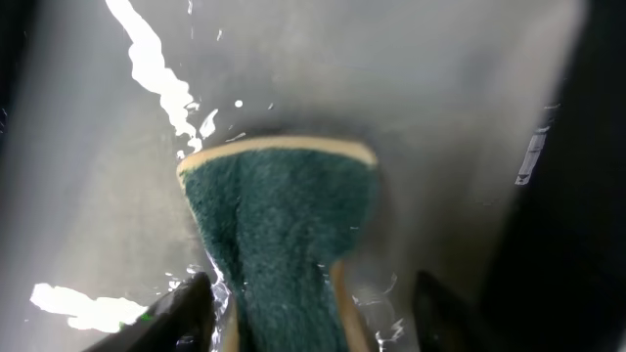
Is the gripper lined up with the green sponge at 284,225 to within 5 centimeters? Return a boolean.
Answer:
True
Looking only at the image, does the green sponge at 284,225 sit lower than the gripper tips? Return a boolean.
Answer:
False.
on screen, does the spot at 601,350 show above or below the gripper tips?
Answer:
Below.
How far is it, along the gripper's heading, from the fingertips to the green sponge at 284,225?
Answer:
0.2 inches.
